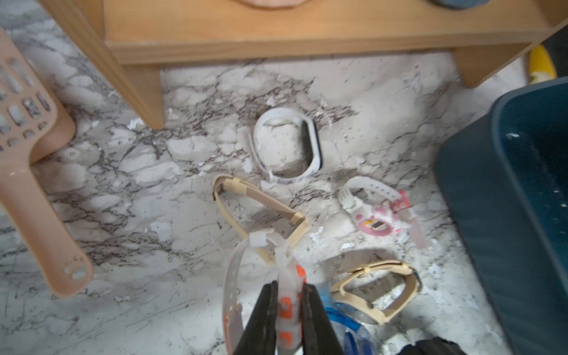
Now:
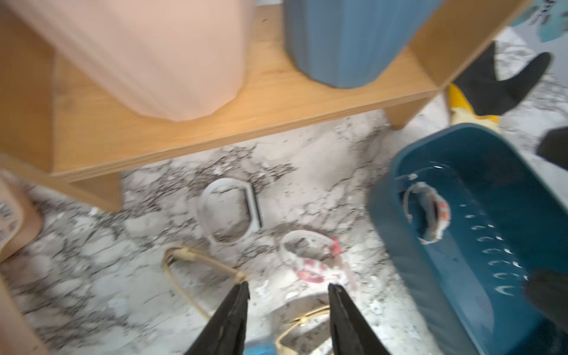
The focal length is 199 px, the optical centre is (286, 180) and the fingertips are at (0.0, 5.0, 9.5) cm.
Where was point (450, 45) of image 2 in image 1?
out of view
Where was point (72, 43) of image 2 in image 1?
out of view
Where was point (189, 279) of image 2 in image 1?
[238, 213]
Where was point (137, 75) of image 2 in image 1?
out of view
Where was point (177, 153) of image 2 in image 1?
[250, 50]
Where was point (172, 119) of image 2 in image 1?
[253, 1]
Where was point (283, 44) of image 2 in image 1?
out of view
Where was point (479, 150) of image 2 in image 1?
out of view
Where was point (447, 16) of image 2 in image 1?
out of view
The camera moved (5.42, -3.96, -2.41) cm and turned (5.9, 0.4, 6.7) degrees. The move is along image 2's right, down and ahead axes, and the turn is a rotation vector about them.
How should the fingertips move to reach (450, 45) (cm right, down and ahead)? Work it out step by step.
Match in image 1: out of view, so can't triangulate
Depth ≈ 19.0 cm
Right of the camera ≈ 15.7 cm
Down from the camera ≈ -12.1 cm
From the fingertips = (right, down, depth) - fingertips = (15.7, -12.1, 19.0) - (0.0, 5.0, 9.5) = (15.7, -17.1, 9.5) cm
Between the fingers? no
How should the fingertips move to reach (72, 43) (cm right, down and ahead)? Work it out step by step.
Match in image 1: out of view, so can't triangulate
Depth ≈ 7.7 cm
Right of the camera ≈ -8.3 cm
Down from the camera ≈ -5.0 cm
From the fingertips = (right, down, depth) - fingertips = (-8.3, -5.0, 7.7) - (0.0, 5.0, 9.5) = (-8.3, -10.0, -1.8) cm
Between the fingers? no
